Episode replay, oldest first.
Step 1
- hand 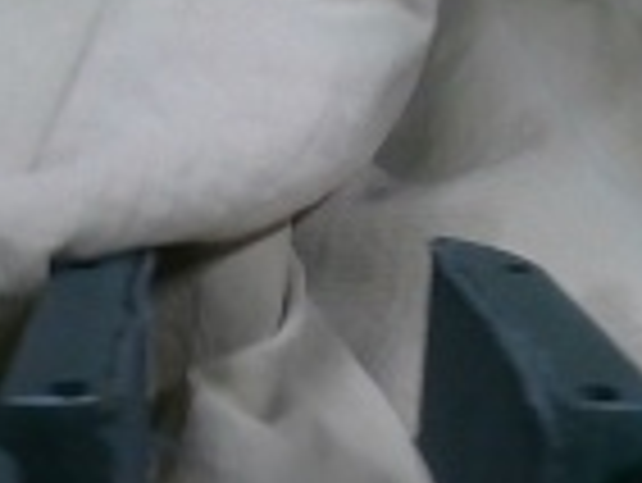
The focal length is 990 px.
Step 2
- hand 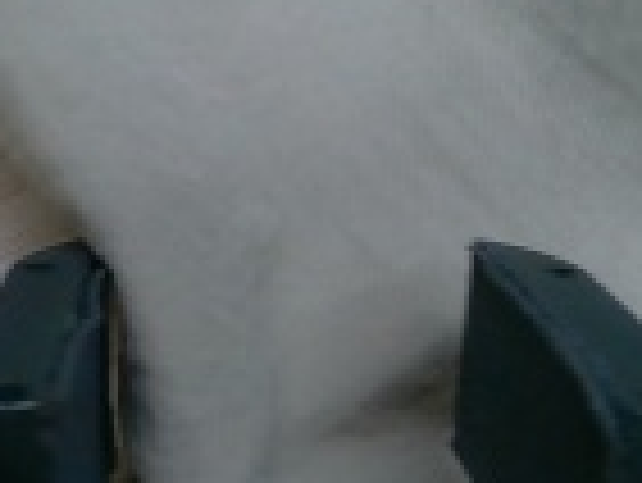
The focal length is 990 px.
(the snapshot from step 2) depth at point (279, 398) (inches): 4.0
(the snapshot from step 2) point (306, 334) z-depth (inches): 4.2
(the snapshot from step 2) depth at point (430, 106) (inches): 5.3
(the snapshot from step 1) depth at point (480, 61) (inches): 7.3
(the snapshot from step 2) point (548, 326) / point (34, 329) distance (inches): 1.7
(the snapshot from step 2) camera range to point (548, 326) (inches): 3.3
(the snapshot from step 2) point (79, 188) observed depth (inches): 3.9
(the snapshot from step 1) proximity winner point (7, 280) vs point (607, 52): point (7, 280)
